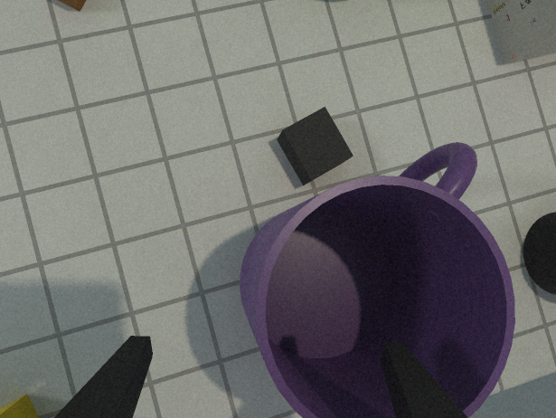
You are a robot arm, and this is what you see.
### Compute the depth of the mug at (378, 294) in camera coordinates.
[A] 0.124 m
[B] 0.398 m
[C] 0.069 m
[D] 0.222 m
D

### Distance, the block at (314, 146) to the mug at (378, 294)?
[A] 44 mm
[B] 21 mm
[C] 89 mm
C

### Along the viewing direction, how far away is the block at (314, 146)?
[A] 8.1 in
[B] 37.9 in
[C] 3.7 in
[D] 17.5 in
A

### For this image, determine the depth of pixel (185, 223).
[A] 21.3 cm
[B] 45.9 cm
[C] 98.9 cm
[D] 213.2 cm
A

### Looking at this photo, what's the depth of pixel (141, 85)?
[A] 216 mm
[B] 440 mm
A

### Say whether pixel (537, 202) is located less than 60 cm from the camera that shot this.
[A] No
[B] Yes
B

